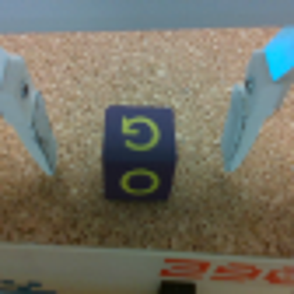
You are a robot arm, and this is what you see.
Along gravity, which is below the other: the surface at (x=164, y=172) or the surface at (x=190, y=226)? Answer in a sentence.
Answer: It's the surface at (x=190, y=226).
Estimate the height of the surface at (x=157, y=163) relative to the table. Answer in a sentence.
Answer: Its height is 3.2 centimeters.
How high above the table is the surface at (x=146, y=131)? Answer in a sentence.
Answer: It's 3.5 centimeters up.
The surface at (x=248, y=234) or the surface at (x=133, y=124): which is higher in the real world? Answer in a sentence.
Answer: It's the surface at (x=133, y=124).
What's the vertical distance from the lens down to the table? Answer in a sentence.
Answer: The camera is at 17.0 centimeters.
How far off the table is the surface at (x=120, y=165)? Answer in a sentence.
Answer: Its height is 3.0 centimeters.
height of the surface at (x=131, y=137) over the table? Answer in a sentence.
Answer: It's 3.5 centimeters up.
